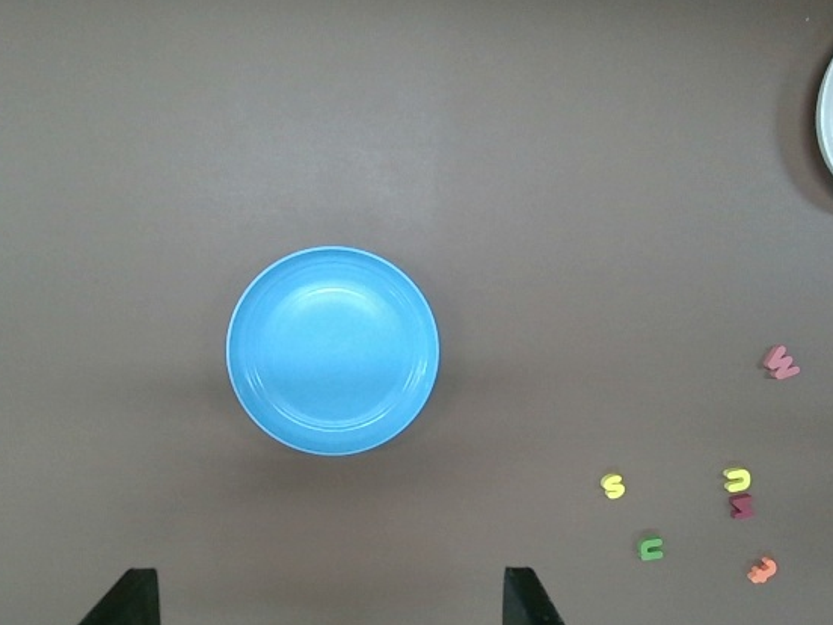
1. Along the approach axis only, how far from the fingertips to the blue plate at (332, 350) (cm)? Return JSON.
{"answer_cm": 40.7}
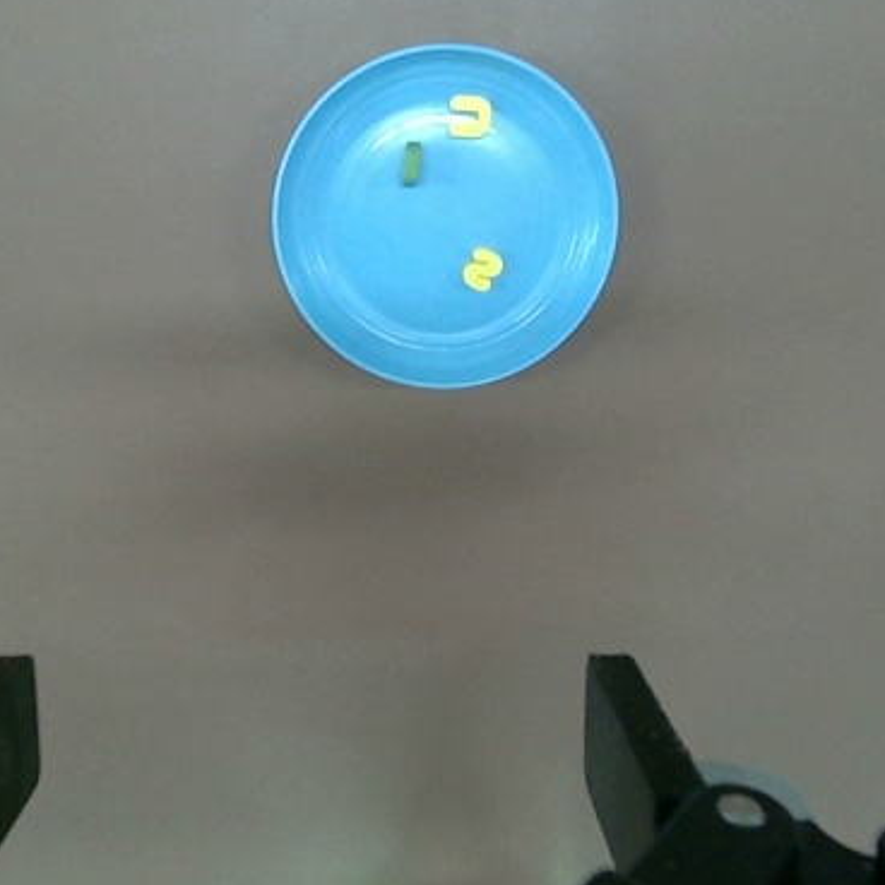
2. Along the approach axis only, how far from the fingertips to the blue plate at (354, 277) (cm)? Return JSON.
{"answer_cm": 40.5}
